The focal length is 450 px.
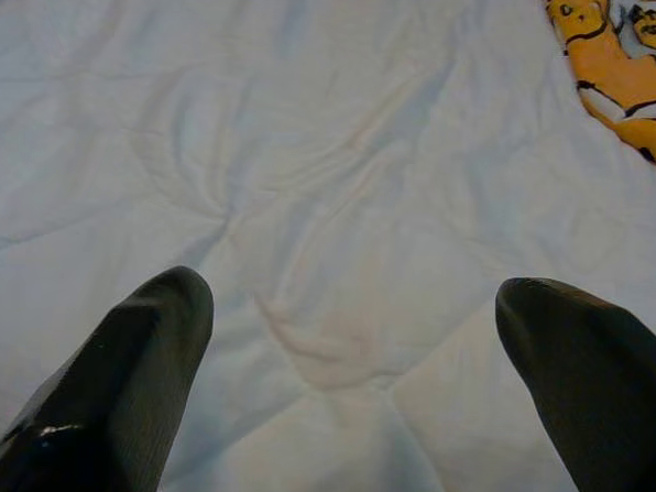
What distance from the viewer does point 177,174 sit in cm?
21.5

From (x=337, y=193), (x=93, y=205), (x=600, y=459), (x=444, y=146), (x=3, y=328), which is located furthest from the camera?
(x=444, y=146)

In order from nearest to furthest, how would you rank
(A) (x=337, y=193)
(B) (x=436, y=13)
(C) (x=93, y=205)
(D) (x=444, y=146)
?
1. (C) (x=93, y=205)
2. (A) (x=337, y=193)
3. (D) (x=444, y=146)
4. (B) (x=436, y=13)

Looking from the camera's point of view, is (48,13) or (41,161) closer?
(41,161)

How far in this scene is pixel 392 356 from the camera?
0.647 ft

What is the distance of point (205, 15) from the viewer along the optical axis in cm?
30.5

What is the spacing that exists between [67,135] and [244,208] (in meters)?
0.09

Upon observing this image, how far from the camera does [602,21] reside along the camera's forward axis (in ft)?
1.48

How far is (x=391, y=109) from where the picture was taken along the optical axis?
0.29 metres

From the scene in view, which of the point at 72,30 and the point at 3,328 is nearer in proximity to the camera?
the point at 3,328

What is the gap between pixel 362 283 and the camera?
20.9 centimetres

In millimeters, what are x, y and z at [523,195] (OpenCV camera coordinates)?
(121, -31, 273)

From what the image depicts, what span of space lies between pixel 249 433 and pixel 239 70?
0.21 m

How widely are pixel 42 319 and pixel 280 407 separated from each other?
100mm

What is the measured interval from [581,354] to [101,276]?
17.3 cm

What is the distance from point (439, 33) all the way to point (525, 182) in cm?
17.4

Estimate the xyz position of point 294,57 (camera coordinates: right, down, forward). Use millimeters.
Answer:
(-23, -128, 300)

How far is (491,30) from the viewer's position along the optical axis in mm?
405

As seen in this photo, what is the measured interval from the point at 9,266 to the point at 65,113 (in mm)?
89

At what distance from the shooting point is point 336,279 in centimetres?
20.7

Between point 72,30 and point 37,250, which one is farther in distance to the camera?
point 72,30

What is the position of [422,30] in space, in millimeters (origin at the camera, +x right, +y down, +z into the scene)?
(80, -182, 374)

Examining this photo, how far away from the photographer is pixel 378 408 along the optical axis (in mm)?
188
